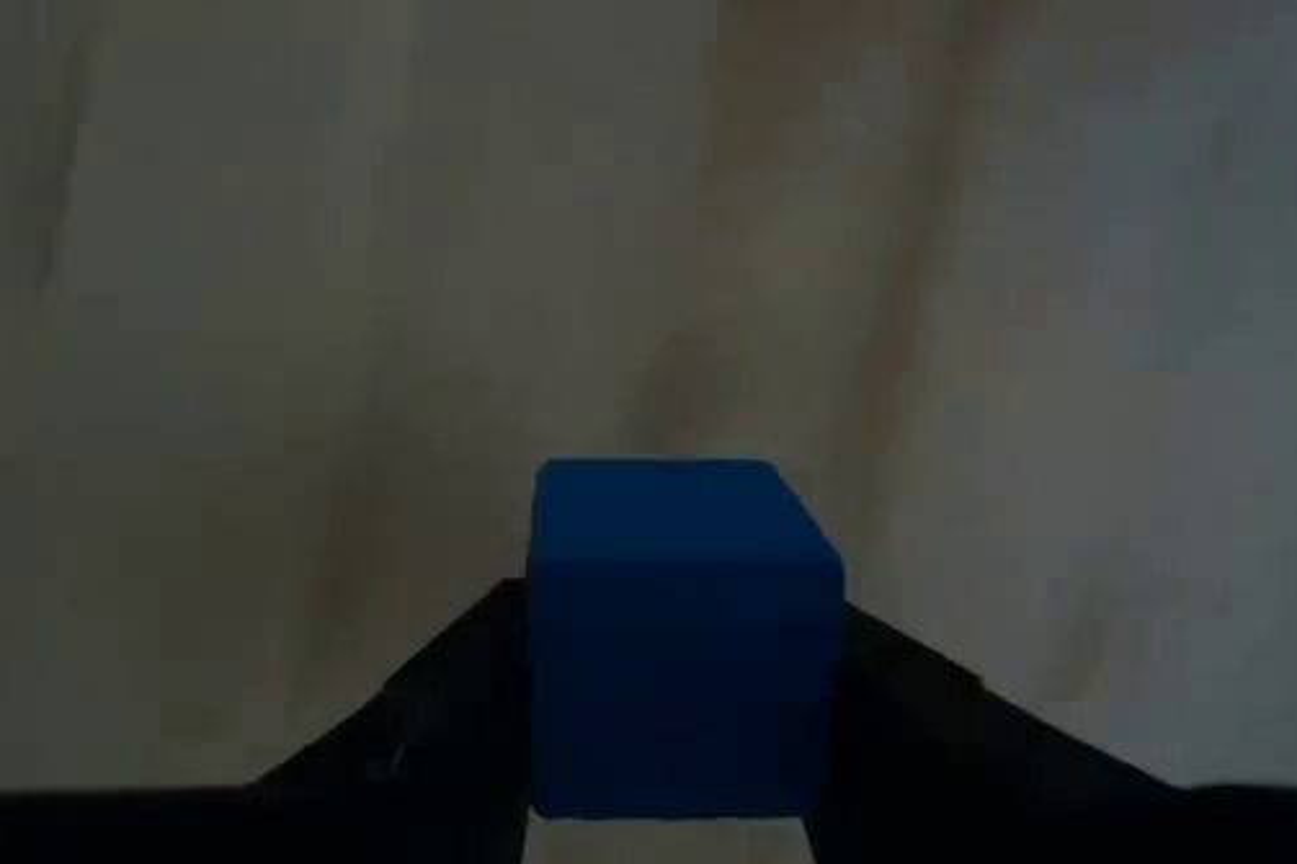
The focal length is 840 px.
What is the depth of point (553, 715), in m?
0.083
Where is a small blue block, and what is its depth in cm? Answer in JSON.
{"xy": [679, 620], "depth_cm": 8.0}
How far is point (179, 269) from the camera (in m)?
0.126
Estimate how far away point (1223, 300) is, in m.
0.157
